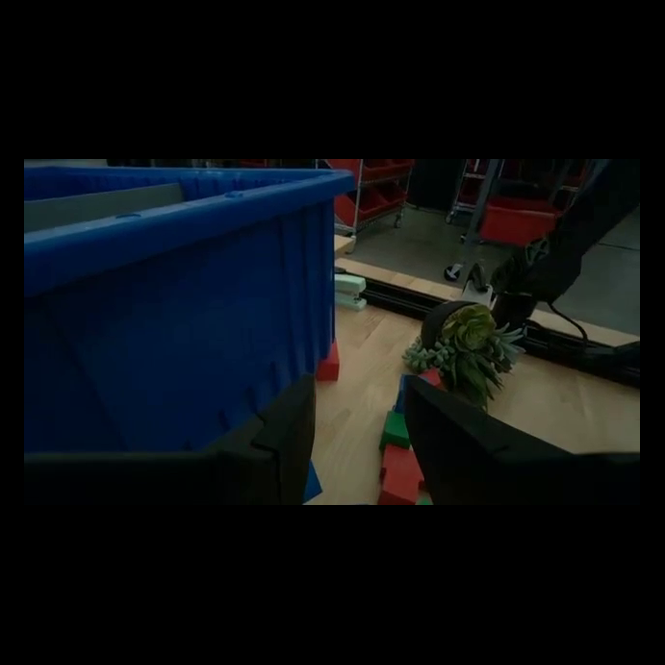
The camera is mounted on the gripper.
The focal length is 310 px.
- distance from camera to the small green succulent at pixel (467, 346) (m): 0.385
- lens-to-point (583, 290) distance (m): 2.459
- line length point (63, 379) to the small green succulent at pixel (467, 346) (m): 0.378
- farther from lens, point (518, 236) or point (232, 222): point (518, 236)
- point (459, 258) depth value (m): 2.766
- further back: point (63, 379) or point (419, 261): point (419, 261)
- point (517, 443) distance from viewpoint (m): 0.061
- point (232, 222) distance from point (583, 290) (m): 3.089
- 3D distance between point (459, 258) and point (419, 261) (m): 0.390
